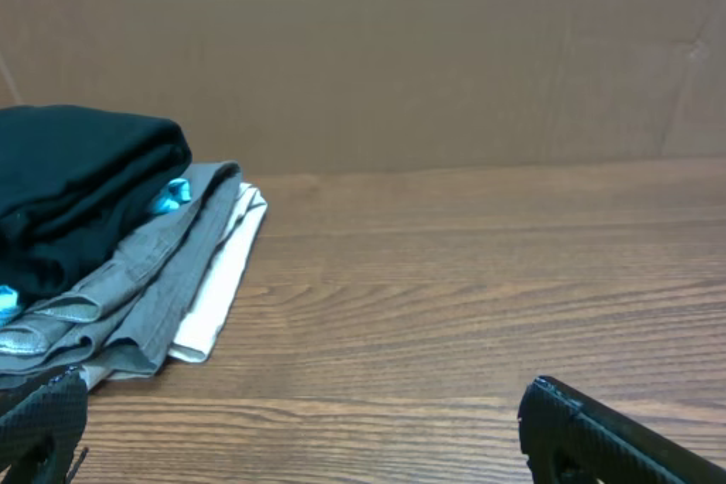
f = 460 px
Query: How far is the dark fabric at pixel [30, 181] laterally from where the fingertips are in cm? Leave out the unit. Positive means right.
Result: -19.3
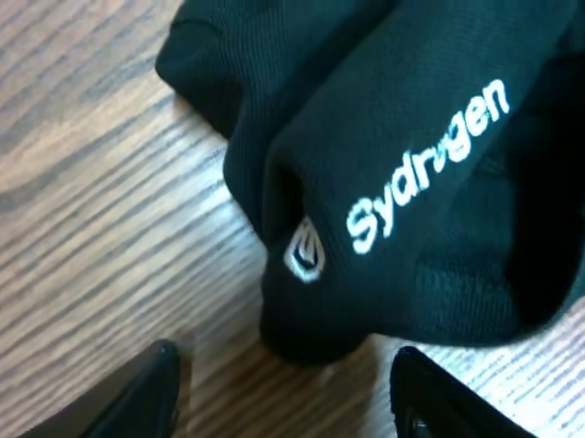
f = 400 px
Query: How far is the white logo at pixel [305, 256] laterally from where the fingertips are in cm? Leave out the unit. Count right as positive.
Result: 0.4
